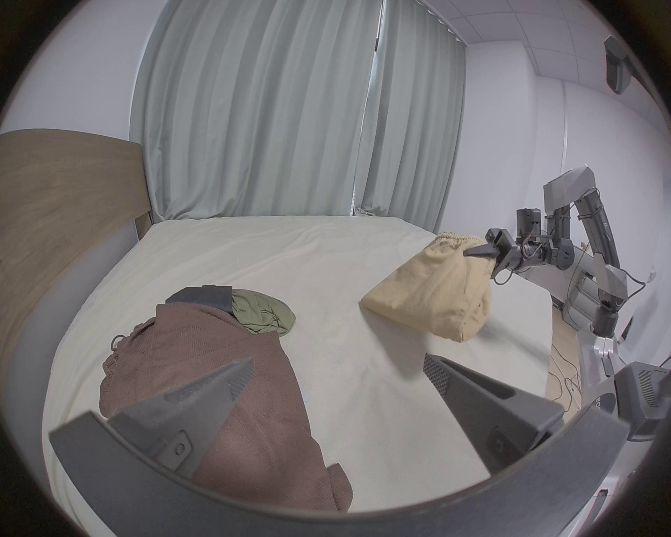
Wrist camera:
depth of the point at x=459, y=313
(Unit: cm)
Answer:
22.7 centimeters
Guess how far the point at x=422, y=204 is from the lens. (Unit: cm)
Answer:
182.8 centimeters
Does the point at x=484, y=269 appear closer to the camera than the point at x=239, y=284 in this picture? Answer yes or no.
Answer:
Yes
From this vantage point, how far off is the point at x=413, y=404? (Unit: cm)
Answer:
23.0 centimeters
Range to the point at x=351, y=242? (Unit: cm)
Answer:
85.3 centimeters
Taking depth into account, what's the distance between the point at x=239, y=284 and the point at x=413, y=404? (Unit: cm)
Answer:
45.9 centimeters
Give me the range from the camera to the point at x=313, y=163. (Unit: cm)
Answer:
114.7 centimeters
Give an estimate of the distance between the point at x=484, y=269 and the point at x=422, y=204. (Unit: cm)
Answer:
187.3 centimeters
